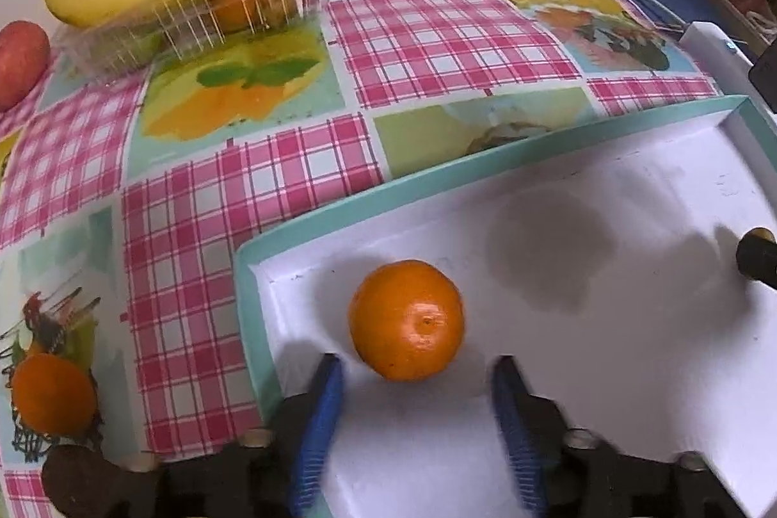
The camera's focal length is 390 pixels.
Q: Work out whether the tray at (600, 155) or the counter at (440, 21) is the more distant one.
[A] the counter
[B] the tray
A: [A] the counter
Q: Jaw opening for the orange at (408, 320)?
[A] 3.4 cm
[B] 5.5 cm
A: [A] 3.4 cm
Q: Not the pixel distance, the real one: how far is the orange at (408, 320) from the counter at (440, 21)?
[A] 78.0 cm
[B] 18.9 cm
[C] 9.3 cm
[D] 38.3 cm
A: [B] 18.9 cm
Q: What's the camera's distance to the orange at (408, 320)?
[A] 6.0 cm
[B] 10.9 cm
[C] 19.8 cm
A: [B] 10.9 cm
